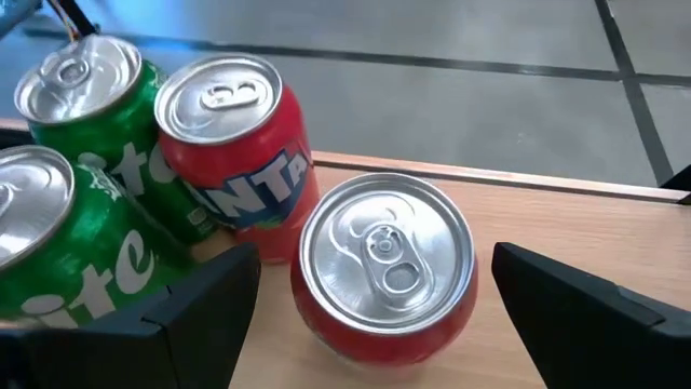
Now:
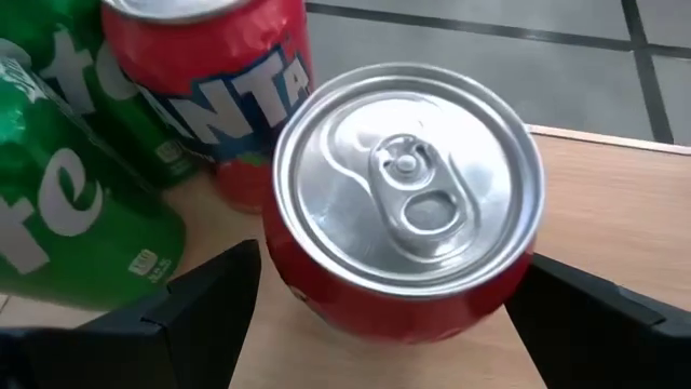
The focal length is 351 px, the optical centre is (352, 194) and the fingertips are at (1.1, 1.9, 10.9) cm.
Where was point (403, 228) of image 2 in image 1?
[384, 290]
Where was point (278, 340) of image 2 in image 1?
[293, 376]
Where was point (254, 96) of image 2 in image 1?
[266, 184]
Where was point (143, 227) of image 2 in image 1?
[180, 281]
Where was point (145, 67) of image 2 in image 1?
[189, 171]
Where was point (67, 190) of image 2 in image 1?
[133, 260]
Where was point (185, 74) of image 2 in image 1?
[217, 174]
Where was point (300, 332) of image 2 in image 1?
[313, 367]
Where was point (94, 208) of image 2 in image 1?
[149, 270]
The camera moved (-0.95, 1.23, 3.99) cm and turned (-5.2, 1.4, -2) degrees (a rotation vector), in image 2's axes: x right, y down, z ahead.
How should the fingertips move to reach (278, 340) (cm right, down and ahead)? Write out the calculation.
Match in image 1: (293, 376)
Lens distortion: small
With the camera's turn undone = (293, 376) rotated by (5.2, -1.4, 2) degrees = (281, 336)
Shift in y = 336 - 340 = -4 px, too small to triangulate
Depth ≈ 17.0 cm
Right of the camera = (x - centre x) · depth / focal length = (278 - 352) · 17.0 / 351 = -3.6 cm
Down from the camera = (y - centre y) · depth / focal length = (340 - 194) · 17.0 / 351 = 7.1 cm
Offset = (right, down, depth) - fingertips = (-3.6, 7.1, 17.0) - (1.1, 1.9, 10.9) = (-4.7, 5.2, 6.1) cm
Between the fingers? no
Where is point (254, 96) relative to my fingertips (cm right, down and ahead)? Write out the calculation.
Match in image 1: (266, 184)
Lens distortion: small
With the camera's turn undone = (266, 184) rotated by (5.2, -1.4, 2) degrees = (257, 149)
Shift in y = 149 - 96 = 53 px
Pixels from centre = 149 - 194 = -45 px
Depth = (focal length · move down - pixels from centre · move ahead) / shift = (351 · 1.23 - (-45) · 3.99) / 53 = (431.73 - (-179.55)) / 53 = 611.28 / 53 = 11.5 cm
Right of the camera = (x - centre x) · depth / focal length = (254 - 352) · 11.5 / 351 = -3.2 cm
Down from the camera = (y - centre y) · depth / focal length = (96 - 194) · 11.5 / 351 = -3.2 cm
Offset = (right, down, depth) - fingertips = (-3.2, -3.2, 11.5) - (1.1, 1.9, 10.9) = (-4.3, -5.1, 0.6) cm
Between the fingers? no
